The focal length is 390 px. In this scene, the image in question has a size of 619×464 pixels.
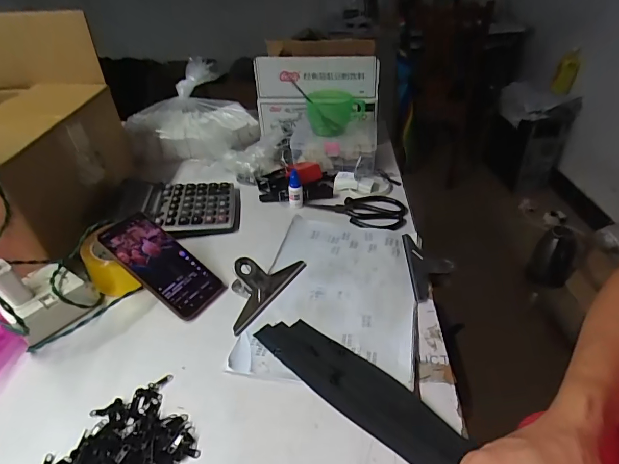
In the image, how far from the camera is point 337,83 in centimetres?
85.8

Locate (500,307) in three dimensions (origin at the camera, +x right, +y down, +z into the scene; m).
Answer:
(1.072, 0.422, 2.135)

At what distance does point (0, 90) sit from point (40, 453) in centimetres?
66.1

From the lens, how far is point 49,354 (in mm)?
500

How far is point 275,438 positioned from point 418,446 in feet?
0.46

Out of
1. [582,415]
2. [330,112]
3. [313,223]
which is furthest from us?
[330,112]

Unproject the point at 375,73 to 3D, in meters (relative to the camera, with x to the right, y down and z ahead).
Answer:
(0.147, -0.353, 0.866)

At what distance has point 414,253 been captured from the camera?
23.72 inches

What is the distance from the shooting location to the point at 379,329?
0.48 m

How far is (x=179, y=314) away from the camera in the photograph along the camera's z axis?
52.2cm

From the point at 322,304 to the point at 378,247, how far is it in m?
0.15

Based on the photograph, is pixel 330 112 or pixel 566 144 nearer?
pixel 330 112

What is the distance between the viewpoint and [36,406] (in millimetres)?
446

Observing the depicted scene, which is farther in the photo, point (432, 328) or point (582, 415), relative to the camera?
point (432, 328)

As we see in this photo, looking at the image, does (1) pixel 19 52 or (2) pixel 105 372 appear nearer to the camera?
(2) pixel 105 372

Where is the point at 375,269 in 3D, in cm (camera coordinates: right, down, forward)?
(9.9, 5.5, 57.5)

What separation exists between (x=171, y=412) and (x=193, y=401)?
23 mm

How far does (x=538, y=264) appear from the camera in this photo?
152.6 centimetres

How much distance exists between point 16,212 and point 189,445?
1.202 ft

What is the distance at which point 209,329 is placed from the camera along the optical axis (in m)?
0.51

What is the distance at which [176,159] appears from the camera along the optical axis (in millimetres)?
911

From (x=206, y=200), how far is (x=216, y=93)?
6.061 ft

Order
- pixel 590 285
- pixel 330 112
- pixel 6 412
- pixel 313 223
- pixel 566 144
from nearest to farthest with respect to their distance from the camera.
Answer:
1. pixel 6 412
2. pixel 313 223
3. pixel 330 112
4. pixel 590 285
5. pixel 566 144
